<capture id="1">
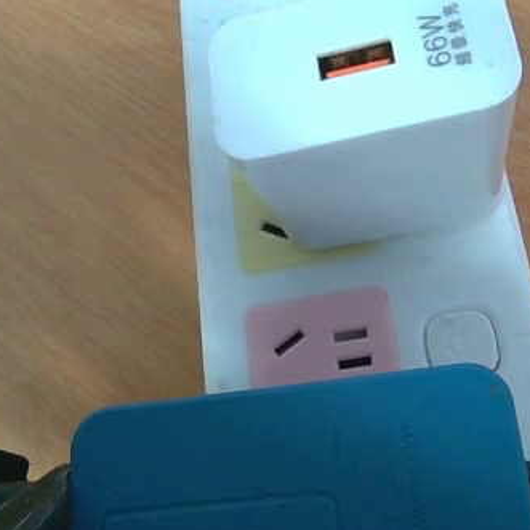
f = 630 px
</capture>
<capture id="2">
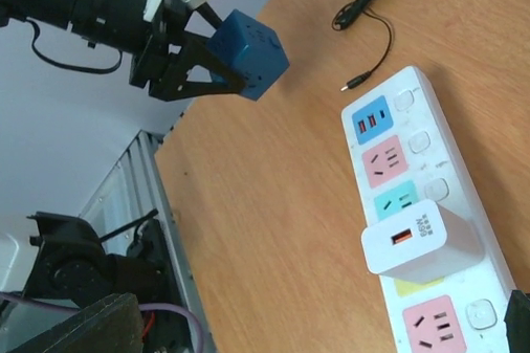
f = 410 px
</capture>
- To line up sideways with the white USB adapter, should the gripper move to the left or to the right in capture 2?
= right
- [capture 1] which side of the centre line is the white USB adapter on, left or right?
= right
